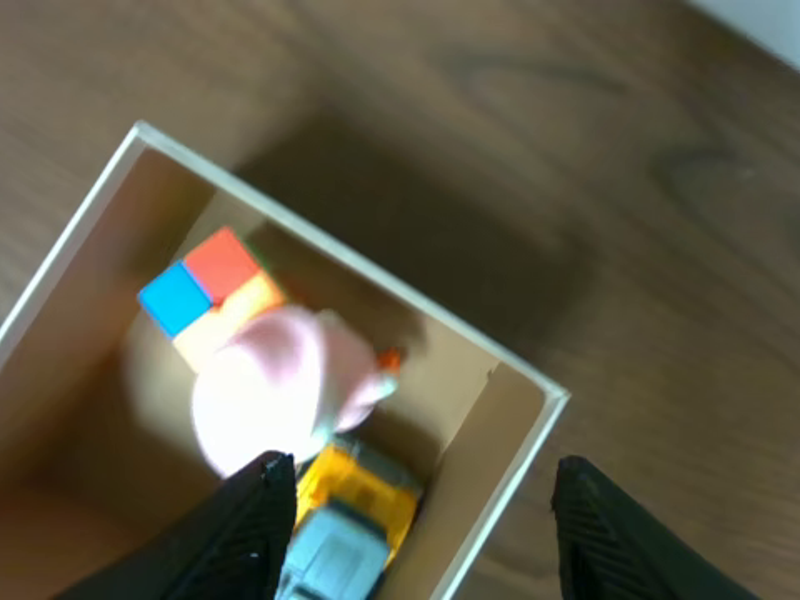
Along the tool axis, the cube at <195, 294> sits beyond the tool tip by 13 centimeters.
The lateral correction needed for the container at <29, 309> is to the left.
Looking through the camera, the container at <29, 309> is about 18 centimeters away.
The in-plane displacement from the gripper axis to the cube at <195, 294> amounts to 10 centimeters to the left and 2 centimeters down.
